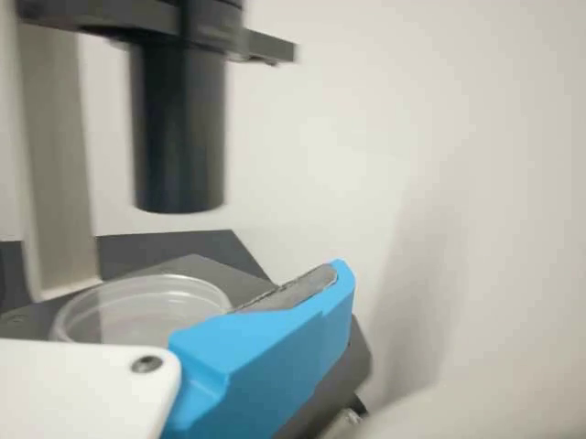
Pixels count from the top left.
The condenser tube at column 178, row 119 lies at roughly 17.5 cm from the camera.
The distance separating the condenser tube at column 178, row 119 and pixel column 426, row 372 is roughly 29.0 cm.
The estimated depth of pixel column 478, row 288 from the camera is 30.0 cm.
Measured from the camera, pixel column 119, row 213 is 95.1 cm away.
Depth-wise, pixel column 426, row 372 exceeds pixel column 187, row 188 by 15.7 cm.
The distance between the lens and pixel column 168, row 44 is 16.5 cm.
